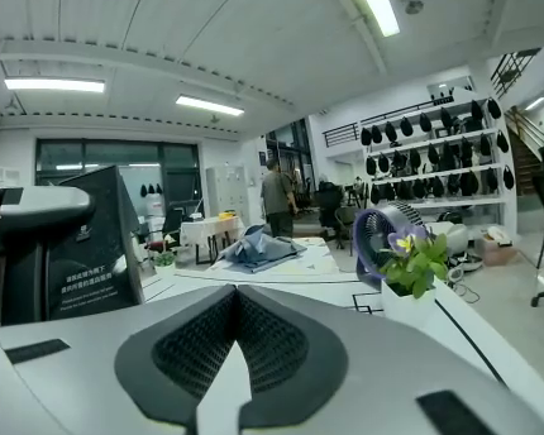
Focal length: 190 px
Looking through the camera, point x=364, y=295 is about 14.6 inches away.
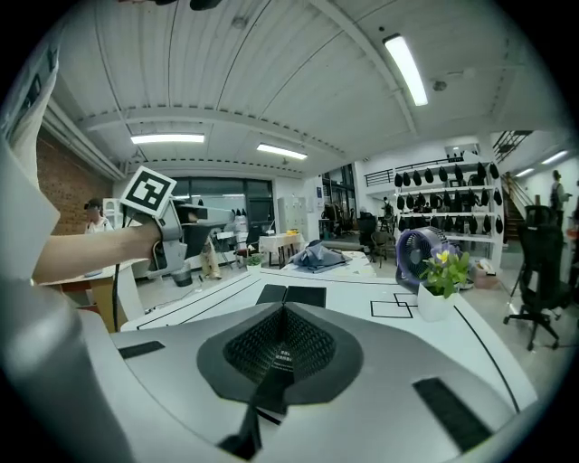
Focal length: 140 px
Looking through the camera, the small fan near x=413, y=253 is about 11.2 inches away.
